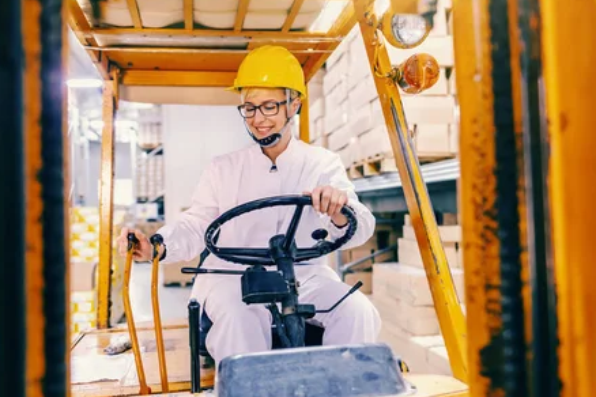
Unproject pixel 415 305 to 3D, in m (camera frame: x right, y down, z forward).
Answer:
(0.81, 0.74, 3.59)

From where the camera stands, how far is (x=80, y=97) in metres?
11.8

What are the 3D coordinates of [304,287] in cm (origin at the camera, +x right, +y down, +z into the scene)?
(2, 40, 227)

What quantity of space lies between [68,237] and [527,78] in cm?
70

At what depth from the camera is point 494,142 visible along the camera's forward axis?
2.54ft

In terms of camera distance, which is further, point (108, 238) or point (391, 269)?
point (391, 269)

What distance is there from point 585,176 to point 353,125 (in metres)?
3.83

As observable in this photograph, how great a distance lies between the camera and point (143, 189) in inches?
430

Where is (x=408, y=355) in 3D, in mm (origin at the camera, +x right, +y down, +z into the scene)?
(775, 1109, 3630)

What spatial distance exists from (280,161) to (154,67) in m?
1.09

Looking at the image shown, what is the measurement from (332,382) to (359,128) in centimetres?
326

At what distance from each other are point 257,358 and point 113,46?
85.4 inches

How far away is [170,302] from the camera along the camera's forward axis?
642cm

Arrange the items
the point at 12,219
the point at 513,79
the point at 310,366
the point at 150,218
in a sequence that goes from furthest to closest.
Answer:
the point at 150,218 > the point at 310,366 > the point at 513,79 > the point at 12,219

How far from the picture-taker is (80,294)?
482 cm

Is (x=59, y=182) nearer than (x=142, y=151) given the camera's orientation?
Yes

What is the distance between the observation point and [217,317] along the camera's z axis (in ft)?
6.30

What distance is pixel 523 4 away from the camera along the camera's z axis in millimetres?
778

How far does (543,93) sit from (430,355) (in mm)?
2785

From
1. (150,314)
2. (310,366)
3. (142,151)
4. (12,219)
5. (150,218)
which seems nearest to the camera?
(12,219)

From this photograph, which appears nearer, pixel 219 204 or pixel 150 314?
pixel 219 204

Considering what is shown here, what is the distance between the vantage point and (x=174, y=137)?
21.6ft

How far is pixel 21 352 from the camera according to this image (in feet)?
1.99
